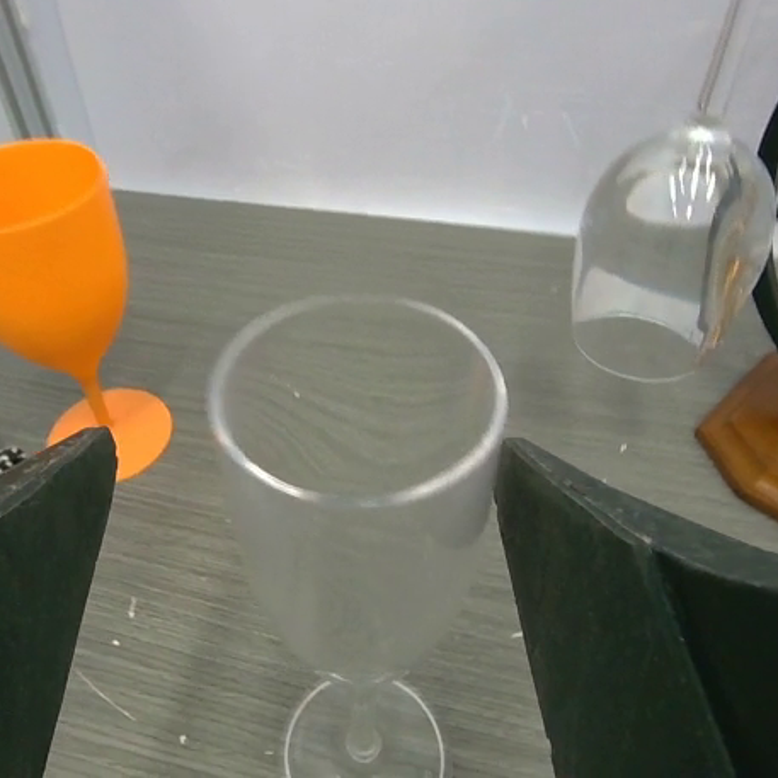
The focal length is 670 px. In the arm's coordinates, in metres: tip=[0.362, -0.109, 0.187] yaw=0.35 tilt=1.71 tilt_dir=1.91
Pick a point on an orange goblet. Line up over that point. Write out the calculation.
Orange goblet: at (53, 288)
Spot straight below the gripper: (322, 738)
Offset right in the image ≈ -0.110 m
Offset up in the image ≈ 0.134 m
Image right, in the arm's axes = (cos(yaw), sin(yaw)) = (cos(0.35), sin(0.35)) = (0.939, 0.343)
Image up, in the arm's axes = (-sin(yaw), cos(yaw)) = (-0.343, 0.939)
Move = offset right × image right + offset up × image up = -0.110 × (0.939, 0.343) + 0.134 × (-0.343, 0.939) = (-0.149, 0.088) m
Target = tip + move = (0.362, -0.109) + (-0.149, 0.088) = (0.213, -0.021) m
Length of the move = √((-0.149)² + 0.088²) = 0.173 m
Already lined up (within 0.02 m)? 0.173 ≥ 0.02, so no
